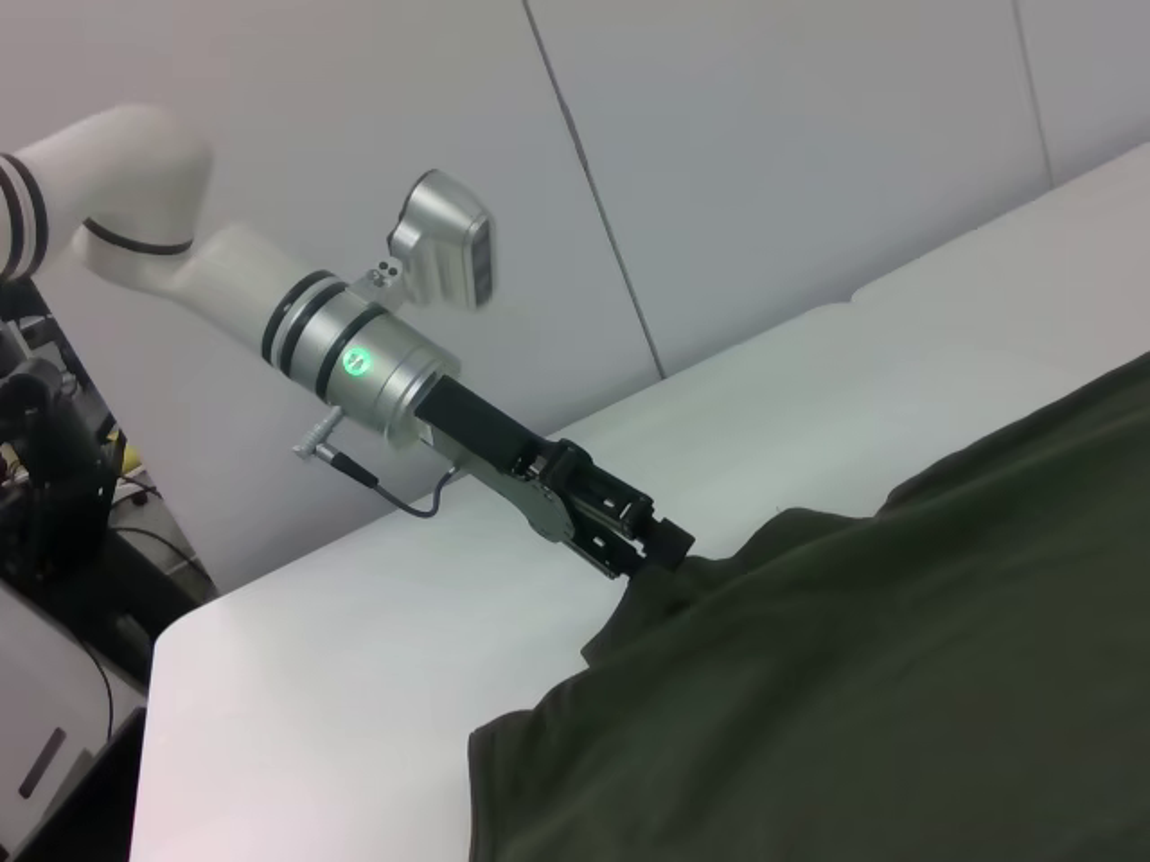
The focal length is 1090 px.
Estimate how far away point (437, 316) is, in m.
0.836
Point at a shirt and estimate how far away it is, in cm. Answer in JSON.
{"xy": [863, 683], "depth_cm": 45.9}
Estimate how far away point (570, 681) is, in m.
0.511
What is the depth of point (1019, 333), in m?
0.713
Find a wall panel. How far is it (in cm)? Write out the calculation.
Pixel: (773, 162)
Edges: (599, 187), (1021, 33)
Size in the image = sqrt((1021 - 599)^2 + (187 - 33)^2) = 449 px
Actual size ≈ 37.6 cm
Distance from the camera = focal length * actual size / size in the image = 1090 * 37.6 / 449 = 91.3 cm
